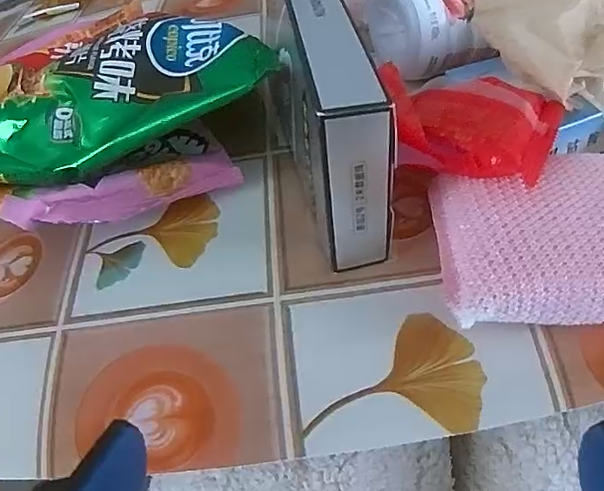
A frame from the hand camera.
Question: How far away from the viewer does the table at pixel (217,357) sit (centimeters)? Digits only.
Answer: 20.6

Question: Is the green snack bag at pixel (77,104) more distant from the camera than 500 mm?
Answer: no

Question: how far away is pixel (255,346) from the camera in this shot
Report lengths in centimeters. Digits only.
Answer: 20.7

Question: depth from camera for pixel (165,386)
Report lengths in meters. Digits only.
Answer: 0.199

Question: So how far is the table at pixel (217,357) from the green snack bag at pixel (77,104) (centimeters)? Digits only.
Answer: 14.5

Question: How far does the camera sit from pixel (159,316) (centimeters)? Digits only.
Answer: 22.3

